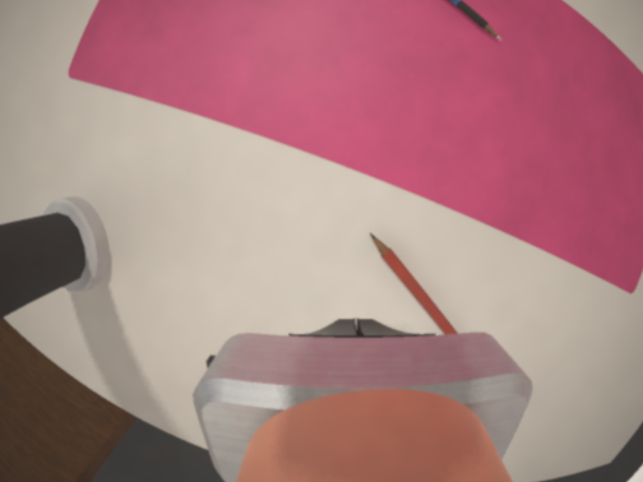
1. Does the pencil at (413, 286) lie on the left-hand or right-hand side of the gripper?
Right
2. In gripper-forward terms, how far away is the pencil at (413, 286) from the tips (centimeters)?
Approx. 6.7 cm
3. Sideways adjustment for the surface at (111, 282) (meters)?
Left 0.217 m
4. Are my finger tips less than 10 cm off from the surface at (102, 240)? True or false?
False
